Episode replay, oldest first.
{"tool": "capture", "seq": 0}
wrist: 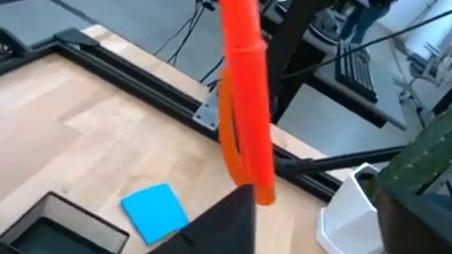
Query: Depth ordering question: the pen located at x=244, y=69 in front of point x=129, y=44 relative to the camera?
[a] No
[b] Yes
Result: [b]
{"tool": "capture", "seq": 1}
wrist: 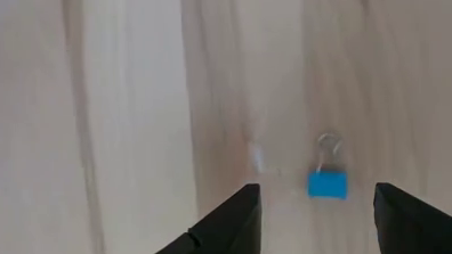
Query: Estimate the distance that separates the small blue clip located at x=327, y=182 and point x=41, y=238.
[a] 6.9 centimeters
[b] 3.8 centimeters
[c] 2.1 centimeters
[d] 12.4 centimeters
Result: [d]
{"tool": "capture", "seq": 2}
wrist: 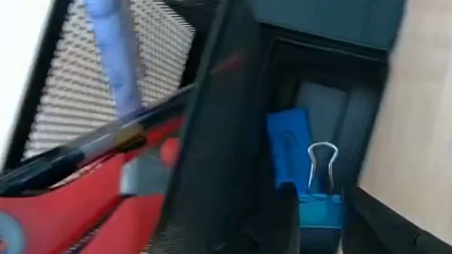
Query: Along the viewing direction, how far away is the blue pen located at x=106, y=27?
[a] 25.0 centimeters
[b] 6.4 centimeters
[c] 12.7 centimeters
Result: [c]
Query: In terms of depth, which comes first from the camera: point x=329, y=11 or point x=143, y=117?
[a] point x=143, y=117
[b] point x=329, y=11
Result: [a]
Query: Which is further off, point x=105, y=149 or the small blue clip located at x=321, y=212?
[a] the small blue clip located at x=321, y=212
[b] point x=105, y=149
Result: [b]
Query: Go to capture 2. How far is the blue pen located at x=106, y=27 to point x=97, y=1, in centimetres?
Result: 0.8 centimeters.
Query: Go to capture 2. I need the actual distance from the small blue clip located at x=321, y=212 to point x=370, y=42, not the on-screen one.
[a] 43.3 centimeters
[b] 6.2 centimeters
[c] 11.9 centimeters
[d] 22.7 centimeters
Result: [c]
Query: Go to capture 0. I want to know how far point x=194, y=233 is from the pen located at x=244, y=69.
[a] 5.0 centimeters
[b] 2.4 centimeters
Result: [a]
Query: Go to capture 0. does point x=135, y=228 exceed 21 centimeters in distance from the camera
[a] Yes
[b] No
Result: [a]
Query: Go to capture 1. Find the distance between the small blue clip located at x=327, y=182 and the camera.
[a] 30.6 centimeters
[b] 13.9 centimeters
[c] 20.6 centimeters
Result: [b]
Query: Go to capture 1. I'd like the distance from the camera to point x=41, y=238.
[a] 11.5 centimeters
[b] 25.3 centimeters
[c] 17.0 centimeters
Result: [c]
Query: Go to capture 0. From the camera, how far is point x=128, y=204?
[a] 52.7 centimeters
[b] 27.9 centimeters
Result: [a]
